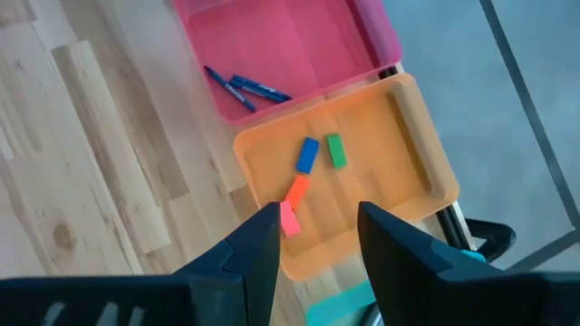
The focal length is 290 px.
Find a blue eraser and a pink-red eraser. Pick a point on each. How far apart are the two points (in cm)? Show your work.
Blue eraser: at (311, 145), depth ≈ 41.3 cm
Pink-red eraser: at (291, 226), depth ≈ 39.4 cm
Offset across the image ≈ 11.4 cm
Depth offset = 41.3 − 39.4 = 1.9 cm
Straight-line distance = √(offset across the image² + depth offset²) = √(11.4² + 1.9²) = 11.6 cm
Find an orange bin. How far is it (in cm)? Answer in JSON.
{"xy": [397, 175], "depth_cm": 44.6}
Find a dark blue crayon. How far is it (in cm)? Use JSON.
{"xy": [256, 91], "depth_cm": 40.6}
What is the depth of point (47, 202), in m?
0.345
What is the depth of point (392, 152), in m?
0.448
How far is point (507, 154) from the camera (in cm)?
156.6
